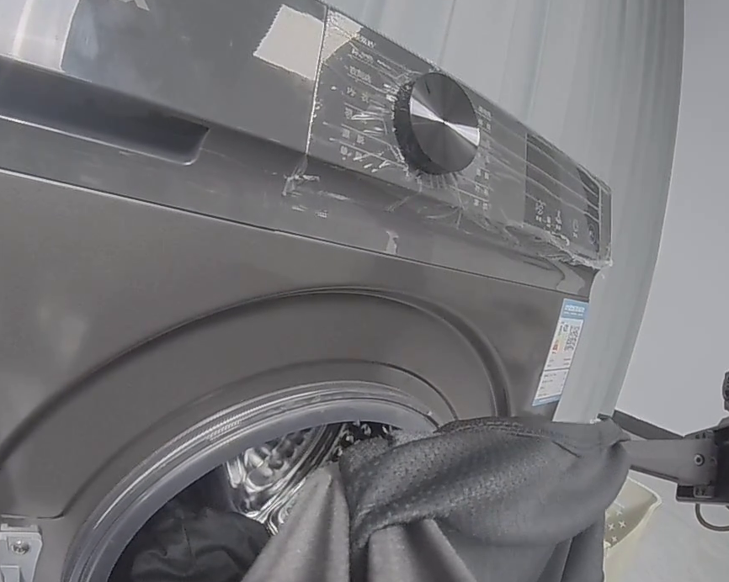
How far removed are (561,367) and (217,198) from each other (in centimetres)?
39.0

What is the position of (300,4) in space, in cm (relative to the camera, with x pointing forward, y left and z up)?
(18.7, 3.1, 14.2)

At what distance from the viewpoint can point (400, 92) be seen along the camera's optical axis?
22.8cm

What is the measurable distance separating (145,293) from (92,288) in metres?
0.023

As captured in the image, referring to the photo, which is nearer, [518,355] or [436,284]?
[436,284]

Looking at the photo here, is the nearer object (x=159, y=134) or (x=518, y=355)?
(x=159, y=134)

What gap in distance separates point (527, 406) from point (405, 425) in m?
0.165

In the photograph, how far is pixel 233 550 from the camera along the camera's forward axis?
1.348 feet

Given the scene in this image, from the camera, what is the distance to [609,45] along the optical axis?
4.675 ft

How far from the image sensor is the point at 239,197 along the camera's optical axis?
19.1 cm

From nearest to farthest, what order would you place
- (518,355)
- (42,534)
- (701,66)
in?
(42,534) < (518,355) < (701,66)

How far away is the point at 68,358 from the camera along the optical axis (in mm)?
168

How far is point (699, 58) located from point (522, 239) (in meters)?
2.779

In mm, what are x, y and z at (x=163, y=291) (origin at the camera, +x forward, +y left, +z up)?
(185, 90, -1)

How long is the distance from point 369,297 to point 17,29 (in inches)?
8.64

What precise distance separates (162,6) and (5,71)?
0.069 metres

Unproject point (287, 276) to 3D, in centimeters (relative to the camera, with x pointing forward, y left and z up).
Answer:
(21.9, 3.9, 0.7)

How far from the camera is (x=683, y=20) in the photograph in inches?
78.94

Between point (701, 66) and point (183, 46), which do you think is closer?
point (183, 46)

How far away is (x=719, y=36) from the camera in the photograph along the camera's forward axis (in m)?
1.869

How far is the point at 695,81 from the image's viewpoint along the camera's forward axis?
1987 mm

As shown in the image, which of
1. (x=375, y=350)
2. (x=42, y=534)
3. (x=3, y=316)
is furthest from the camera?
(x=375, y=350)

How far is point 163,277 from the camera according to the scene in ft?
0.601
